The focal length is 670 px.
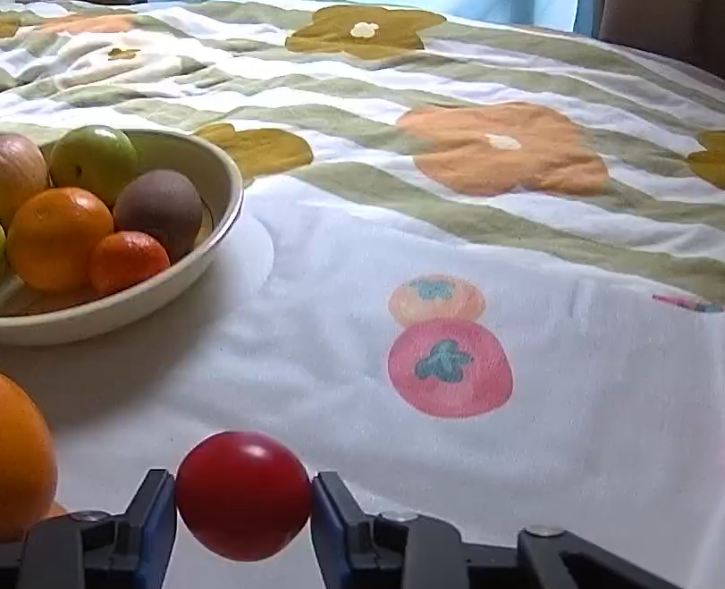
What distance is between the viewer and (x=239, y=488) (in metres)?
0.138

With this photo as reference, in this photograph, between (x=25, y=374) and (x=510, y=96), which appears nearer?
(x=25, y=374)

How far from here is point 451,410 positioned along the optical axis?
0.284 metres

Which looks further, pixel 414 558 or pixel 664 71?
pixel 664 71

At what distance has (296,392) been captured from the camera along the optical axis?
291mm

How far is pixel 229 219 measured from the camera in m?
0.331

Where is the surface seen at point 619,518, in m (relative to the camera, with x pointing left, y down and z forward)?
(-0.106, 0.086, 0.242)

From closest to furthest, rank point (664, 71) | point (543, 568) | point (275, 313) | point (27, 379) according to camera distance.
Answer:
1. point (543, 568)
2. point (27, 379)
3. point (275, 313)
4. point (664, 71)

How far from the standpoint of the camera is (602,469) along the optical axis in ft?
0.855

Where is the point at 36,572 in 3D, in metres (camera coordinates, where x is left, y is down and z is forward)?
(0.042, 0.037, 0.076)

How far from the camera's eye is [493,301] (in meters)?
0.341

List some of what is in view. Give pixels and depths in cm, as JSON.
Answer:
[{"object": "bed", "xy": [543, 281], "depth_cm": 35.6}, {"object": "cream bowl", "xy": [111, 310], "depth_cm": 28.4}, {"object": "small red tomato", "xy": [244, 495], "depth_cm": 13.8}]

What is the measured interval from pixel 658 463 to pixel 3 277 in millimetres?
334

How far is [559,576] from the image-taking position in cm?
8.2

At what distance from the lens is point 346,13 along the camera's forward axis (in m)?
1.242

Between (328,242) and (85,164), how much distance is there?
5.97 inches

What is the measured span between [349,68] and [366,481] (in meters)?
0.923

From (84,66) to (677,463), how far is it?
1169 mm
